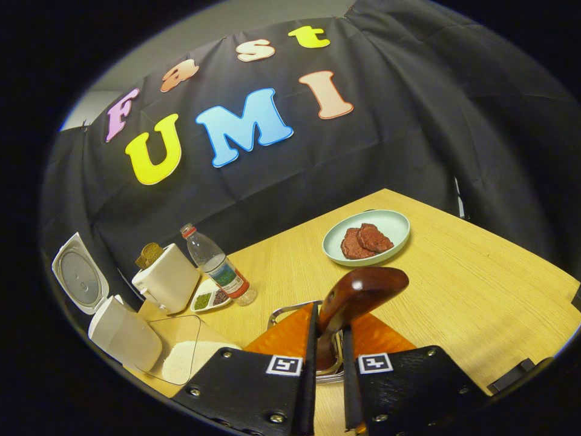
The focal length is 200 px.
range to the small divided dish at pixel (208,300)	17.6 inches
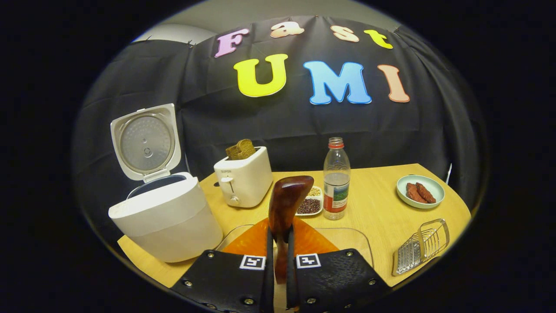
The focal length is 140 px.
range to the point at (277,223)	3.9 inches
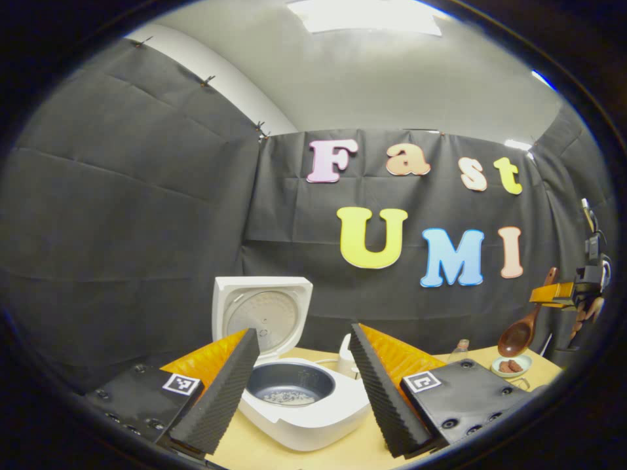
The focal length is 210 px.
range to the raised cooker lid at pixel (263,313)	18.7 inches
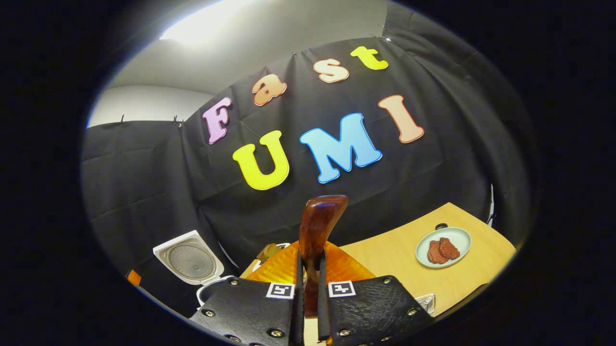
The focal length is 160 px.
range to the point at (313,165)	30.1 inches
